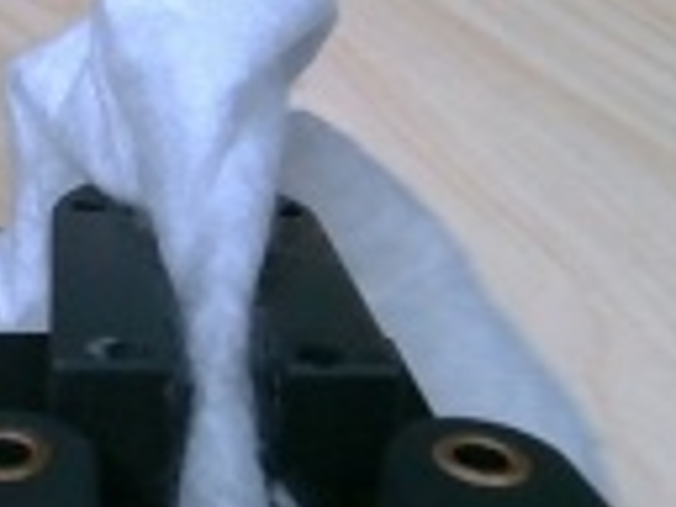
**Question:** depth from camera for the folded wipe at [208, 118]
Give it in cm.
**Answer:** 9.1 centimetres, roughly.

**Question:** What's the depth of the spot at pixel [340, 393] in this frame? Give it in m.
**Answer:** 0.078 metres or so.

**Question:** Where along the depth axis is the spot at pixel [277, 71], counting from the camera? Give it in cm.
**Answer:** That's 9.4 centimetres.

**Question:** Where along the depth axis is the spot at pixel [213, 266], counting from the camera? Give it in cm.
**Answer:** The depth is 9.0 centimetres.

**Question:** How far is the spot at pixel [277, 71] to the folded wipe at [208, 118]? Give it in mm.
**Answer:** Estimated: 8 millimetres.

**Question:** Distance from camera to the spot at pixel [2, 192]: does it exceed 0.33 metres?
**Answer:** No.

